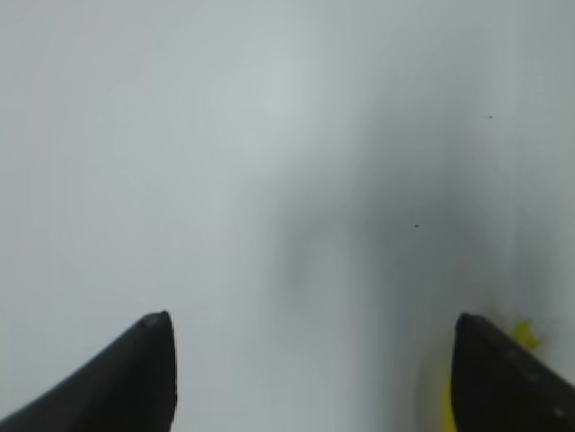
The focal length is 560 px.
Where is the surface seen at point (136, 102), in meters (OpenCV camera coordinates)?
(-0.073, -0.055, 0.273)

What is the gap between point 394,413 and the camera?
0.927ft

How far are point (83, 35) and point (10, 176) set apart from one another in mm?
81

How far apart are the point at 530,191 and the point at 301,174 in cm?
10.6

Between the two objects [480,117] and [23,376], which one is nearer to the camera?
[480,117]

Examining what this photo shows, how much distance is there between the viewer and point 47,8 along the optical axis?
27.1 cm

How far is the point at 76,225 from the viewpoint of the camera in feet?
0.947

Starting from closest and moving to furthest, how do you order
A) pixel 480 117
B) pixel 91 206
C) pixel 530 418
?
pixel 530 418 → pixel 480 117 → pixel 91 206

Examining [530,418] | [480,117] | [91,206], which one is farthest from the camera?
[91,206]

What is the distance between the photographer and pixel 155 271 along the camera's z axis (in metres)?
0.287

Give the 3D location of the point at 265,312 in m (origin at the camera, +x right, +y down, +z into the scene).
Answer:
(-0.011, 0.049, 0.283)

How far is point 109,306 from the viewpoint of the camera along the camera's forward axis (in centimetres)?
29.4

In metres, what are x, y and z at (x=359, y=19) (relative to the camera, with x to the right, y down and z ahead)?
(0.033, -0.089, 0.252)

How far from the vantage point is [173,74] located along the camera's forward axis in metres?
0.268

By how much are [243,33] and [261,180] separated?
0.226 feet

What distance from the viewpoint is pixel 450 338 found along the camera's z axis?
0.272m

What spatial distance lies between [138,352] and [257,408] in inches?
8.17

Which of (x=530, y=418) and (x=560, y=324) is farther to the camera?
(x=560, y=324)

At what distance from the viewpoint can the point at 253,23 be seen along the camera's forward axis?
10.20 inches

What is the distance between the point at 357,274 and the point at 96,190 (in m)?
0.137

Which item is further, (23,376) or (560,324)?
(23,376)

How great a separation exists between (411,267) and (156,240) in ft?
0.420

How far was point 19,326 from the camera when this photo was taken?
0.303 m
